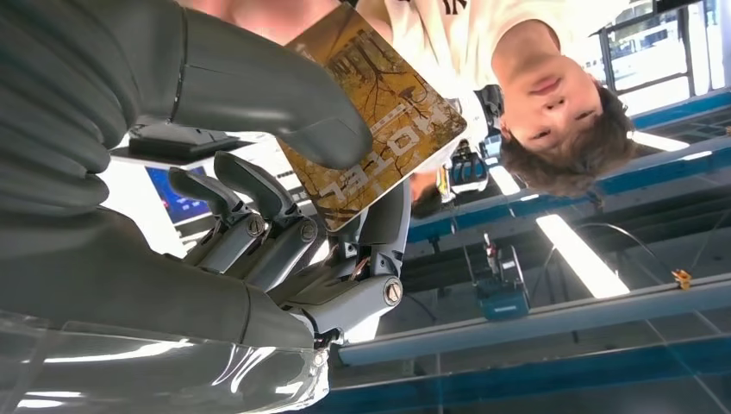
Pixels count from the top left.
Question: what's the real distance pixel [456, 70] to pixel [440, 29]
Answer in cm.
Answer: 8.0 cm

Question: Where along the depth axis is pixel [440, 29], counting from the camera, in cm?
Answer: 66.3 cm

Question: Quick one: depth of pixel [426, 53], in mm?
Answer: 693 mm

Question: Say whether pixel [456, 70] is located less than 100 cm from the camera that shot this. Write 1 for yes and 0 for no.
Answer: 1

